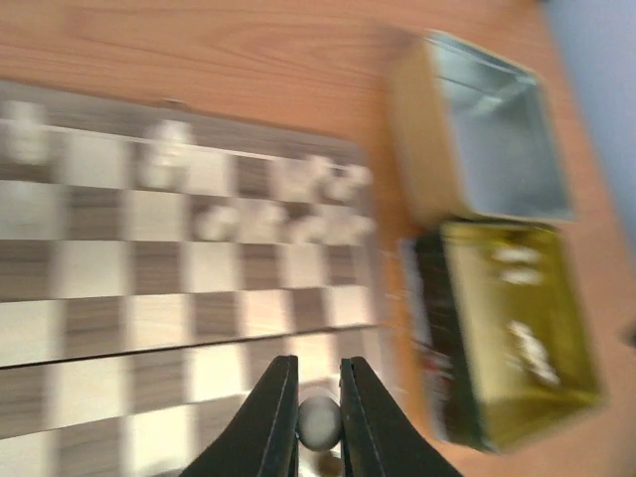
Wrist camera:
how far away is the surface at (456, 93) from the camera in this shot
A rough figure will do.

approximately 0.44 meters

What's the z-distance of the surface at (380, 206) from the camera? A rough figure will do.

approximately 0.34 meters

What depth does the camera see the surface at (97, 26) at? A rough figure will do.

approximately 0.26 meters

